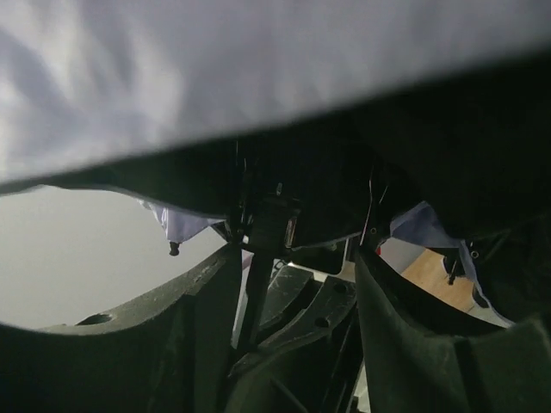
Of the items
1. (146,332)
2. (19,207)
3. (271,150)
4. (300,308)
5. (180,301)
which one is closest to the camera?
(146,332)

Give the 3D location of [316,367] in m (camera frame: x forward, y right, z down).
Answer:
(0.182, 0.020, 0.079)

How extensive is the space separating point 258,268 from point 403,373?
0.288 ft

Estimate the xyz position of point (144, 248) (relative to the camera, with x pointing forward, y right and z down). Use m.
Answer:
(0.806, -0.270, 0.087)

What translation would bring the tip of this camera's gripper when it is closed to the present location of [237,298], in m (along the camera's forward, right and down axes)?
(-0.017, -0.022, 0.014)

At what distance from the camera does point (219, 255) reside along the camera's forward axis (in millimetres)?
127

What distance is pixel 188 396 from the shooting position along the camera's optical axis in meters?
0.085

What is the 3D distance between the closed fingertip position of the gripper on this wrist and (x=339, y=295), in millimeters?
74

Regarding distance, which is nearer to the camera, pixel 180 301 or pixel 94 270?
pixel 180 301

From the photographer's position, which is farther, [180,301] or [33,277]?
[33,277]

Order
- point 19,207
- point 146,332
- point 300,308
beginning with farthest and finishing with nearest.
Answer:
point 19,207 → point 300,308 → point 146,332

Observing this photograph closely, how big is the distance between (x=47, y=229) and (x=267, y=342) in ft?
2.523

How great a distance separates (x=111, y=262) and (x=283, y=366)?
2.386 feet

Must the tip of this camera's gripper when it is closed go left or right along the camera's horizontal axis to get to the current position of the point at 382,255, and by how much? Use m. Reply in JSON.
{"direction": "right", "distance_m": 0.245}

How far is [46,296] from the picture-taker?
794 millimetres

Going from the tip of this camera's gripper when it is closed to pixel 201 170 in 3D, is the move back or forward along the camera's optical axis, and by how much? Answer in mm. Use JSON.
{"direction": "back", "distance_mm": 27}

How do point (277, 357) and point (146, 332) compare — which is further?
point (277, 357)

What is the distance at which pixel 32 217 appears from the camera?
77.7cm

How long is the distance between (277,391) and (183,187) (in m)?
0.096

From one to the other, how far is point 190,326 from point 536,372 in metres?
0.070

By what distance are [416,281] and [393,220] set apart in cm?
70.7

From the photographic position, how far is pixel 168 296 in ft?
0.305

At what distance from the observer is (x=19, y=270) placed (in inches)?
30.86

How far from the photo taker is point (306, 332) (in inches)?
6.86

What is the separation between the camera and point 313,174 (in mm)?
142

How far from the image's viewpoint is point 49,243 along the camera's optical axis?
30.92 inches

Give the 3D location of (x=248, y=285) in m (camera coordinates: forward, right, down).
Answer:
(0.145, -0.010, 0.030)
